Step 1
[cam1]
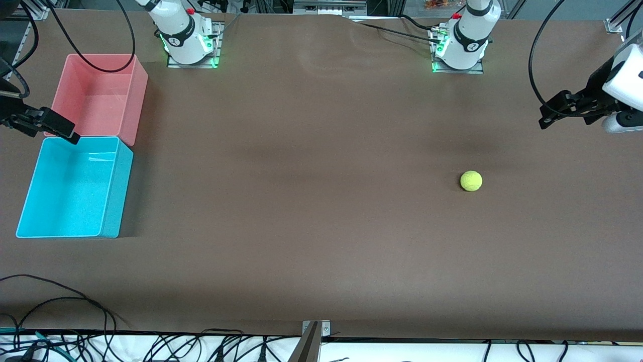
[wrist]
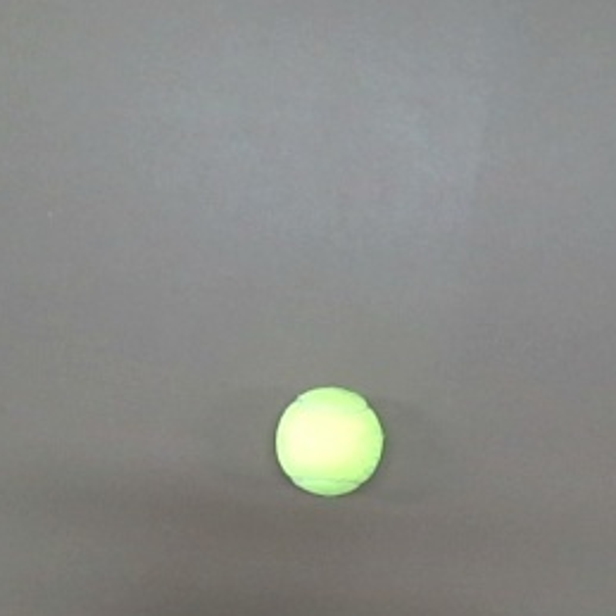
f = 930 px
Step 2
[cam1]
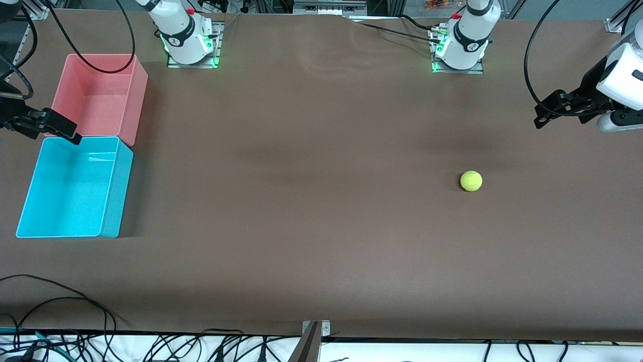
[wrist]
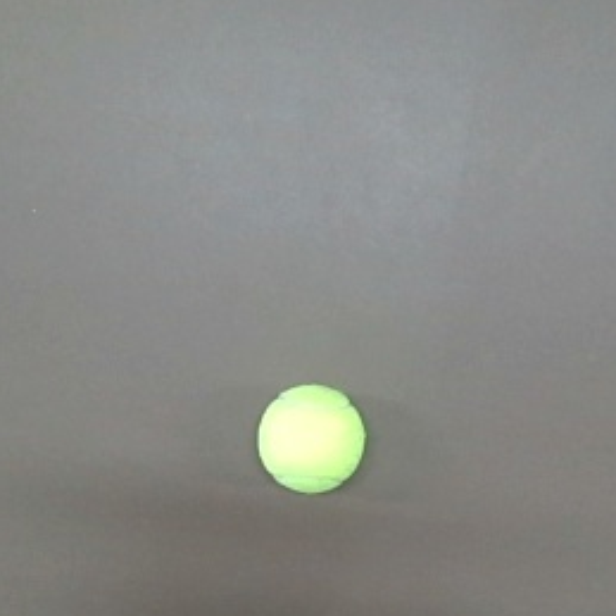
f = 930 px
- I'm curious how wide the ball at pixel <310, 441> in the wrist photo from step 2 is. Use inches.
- About 2.6 in
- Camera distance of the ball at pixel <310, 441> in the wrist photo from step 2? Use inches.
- About 21.6 in
